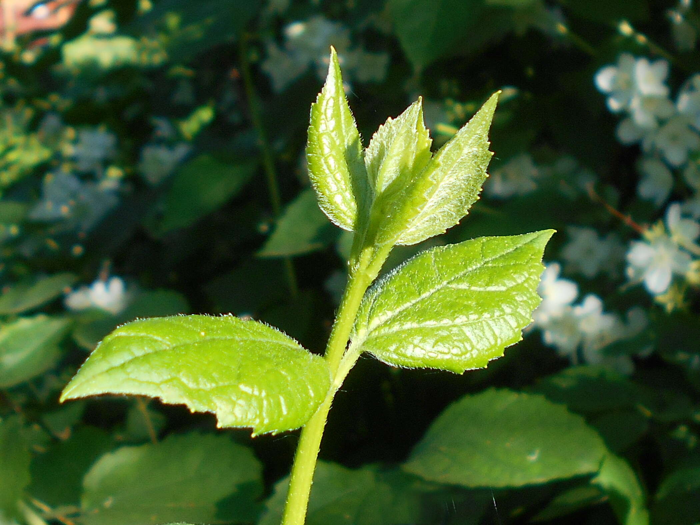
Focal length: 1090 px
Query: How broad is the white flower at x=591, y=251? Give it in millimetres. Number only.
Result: 26
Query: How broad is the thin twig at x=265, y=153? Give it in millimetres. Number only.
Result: 4
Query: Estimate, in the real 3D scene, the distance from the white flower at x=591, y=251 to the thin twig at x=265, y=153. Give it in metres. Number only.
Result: 0.159
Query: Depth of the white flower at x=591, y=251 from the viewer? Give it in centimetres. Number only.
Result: 48.3
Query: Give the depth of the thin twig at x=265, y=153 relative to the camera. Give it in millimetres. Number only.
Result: 521
